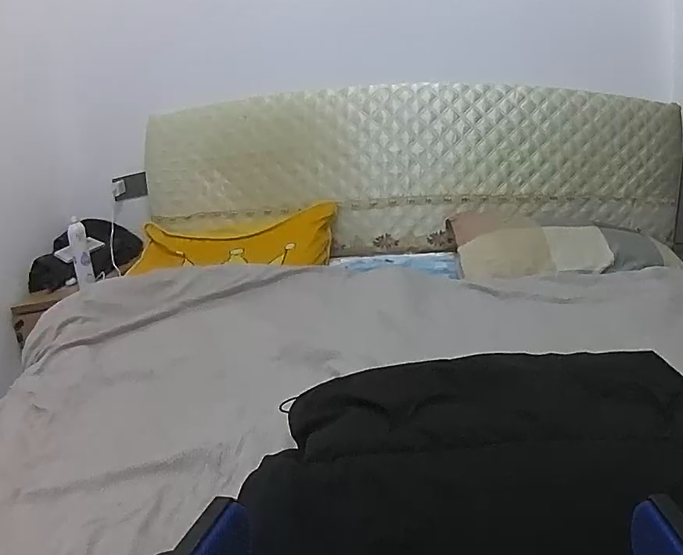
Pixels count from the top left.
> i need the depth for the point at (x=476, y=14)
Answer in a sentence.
In camera coordinates, the point at (x=476, y=14) has a depth of 131 cm.
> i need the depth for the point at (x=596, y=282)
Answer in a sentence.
In camera coordinates, the point at (x=596, y=282) has a depth of 101 cm.
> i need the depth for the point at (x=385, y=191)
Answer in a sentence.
In camera coordinates, the point at (x=385, y=191) has a depth of 144 cm.
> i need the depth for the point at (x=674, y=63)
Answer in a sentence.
In camera coordinates, the point at (x=674, y=63) has a depth of 125 cm.
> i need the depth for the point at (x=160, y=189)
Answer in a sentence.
In camera coordinates, the point at (x=160, y=189) has a depth of 150 cm.
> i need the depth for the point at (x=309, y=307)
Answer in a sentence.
In camera coordinates, the point at (x=309, y=307) has a depth of 102 cm.
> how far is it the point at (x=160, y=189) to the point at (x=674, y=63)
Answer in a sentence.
The distance from the point at (x=160, y=189) to the point at (x=674, y=63) is 177 cm.
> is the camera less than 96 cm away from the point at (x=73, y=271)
No.
